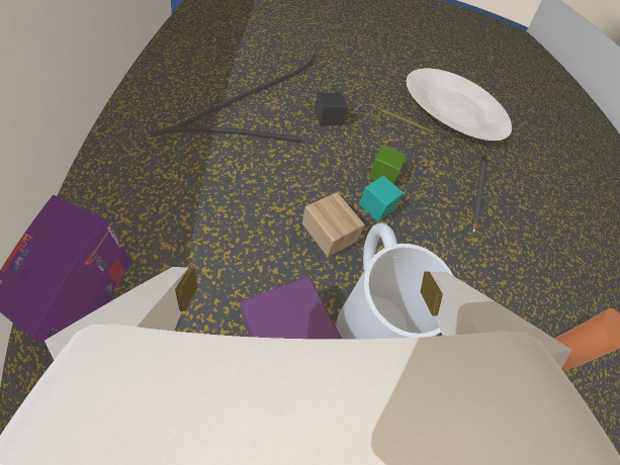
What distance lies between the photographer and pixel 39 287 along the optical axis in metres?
0.18

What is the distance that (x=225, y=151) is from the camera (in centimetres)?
37.1

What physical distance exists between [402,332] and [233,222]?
0.20 m

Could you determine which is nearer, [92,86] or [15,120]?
[15,120]

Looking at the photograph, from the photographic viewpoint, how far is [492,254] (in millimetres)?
341

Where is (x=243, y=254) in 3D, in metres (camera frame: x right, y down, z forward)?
(-0.060, 0.020, 0.303)

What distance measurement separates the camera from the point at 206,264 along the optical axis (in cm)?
29.2

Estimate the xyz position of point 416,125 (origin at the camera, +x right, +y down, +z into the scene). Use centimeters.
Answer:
(14.8, -15.0, 44.3)

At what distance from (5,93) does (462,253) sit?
0.63 metres

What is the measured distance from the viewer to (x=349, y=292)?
0.30 metres

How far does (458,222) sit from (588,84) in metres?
0.92

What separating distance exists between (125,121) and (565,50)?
1.27 meters

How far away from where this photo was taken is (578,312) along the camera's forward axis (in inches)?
12.26

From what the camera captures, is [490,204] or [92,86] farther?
[92,86]

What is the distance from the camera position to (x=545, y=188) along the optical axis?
424mm

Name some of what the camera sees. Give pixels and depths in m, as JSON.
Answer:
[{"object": "mug", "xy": [390, 291], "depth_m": 0.279}, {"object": "cube", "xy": [380, 198], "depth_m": 0.323}, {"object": "block", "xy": [332, 223], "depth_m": 0.298}, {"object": "pen", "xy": [479, 193], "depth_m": 0.380}, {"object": "cylinder", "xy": [594, 338], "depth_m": 0.214}, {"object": "box", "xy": [59, 270], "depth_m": 0.195}]

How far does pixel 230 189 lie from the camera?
341mm
